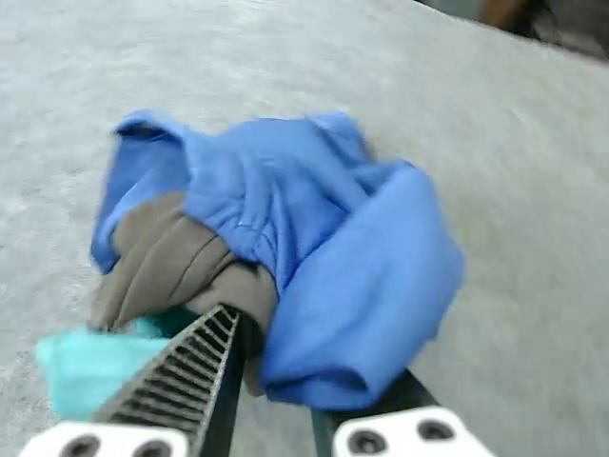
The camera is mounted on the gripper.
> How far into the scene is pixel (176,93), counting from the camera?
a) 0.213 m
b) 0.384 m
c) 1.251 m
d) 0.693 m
b)
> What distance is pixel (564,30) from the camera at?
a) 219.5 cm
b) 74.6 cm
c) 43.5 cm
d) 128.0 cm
d)
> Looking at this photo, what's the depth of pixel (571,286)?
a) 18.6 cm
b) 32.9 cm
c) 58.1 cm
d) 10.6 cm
b)
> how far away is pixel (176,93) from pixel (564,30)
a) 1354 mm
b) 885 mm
a)
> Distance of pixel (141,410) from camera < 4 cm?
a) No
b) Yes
a)
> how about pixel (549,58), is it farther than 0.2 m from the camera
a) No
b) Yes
b)
